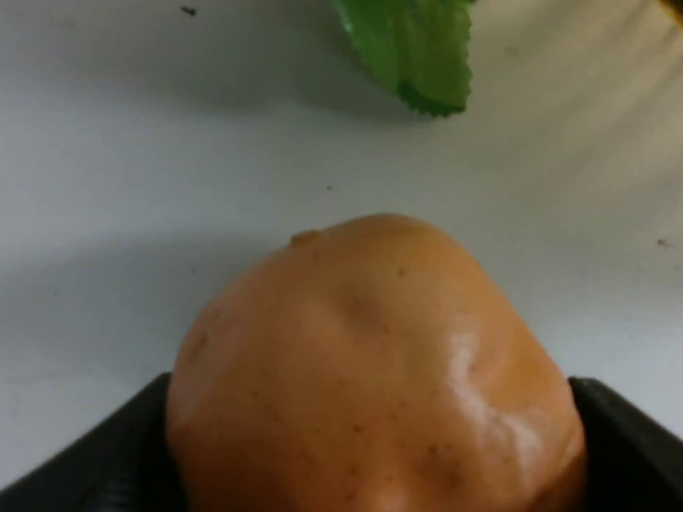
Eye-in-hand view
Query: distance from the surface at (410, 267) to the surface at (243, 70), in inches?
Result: 2.6 inches.
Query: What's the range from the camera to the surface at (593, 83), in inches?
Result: 5.1 inches.
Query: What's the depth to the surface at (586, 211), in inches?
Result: 5.3 inches.
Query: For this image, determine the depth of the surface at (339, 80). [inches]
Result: 5.1 inches.
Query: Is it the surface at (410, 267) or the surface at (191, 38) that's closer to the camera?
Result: The surface at (410, 267).
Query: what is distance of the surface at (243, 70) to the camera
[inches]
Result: 5.1 inches.
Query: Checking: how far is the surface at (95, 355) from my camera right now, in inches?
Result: 5.3 inches.
